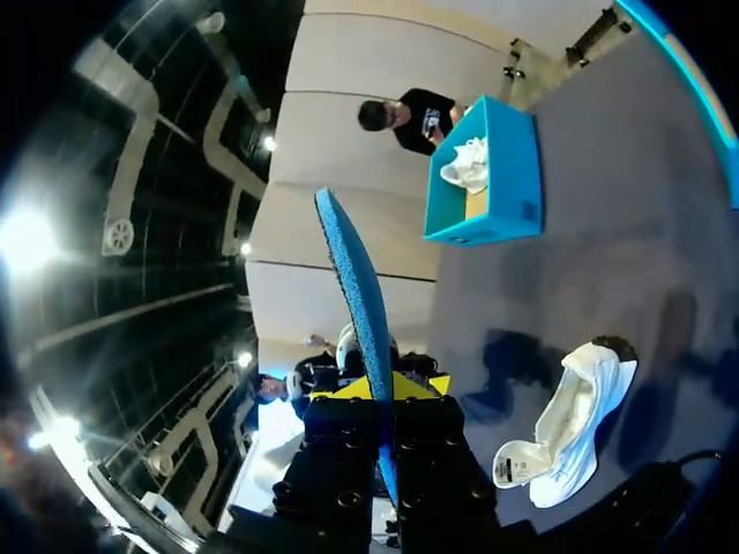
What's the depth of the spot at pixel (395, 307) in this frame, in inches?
72.5 in
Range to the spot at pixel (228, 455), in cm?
393.7 cm
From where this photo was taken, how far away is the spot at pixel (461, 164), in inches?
22.6 in
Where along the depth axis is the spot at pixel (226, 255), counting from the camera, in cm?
468.6 cm
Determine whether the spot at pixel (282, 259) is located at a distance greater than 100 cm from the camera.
yes
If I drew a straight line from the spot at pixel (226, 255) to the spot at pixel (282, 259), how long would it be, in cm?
424.8 cm
